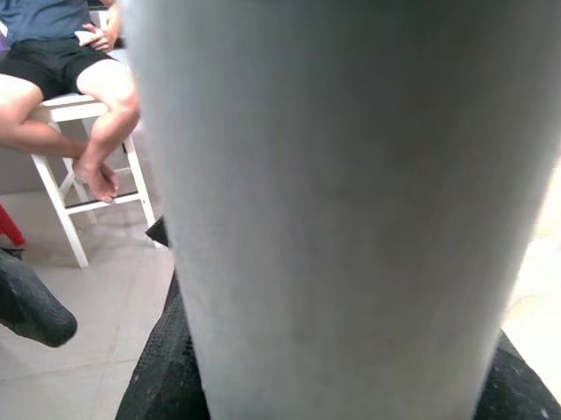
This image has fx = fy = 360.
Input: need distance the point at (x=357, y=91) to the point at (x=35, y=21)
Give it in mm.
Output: 1236 mm
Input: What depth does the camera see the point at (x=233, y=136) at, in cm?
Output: Estimated at 4.4 cm.
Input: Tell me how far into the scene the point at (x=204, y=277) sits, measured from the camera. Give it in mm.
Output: Its depth is about 56 mm.
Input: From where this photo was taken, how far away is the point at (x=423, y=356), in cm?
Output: I'd estimate 5.6 cm.
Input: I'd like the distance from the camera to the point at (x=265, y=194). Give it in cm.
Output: Roughly 4.6 cm.
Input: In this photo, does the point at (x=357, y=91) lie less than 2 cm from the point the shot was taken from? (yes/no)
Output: no
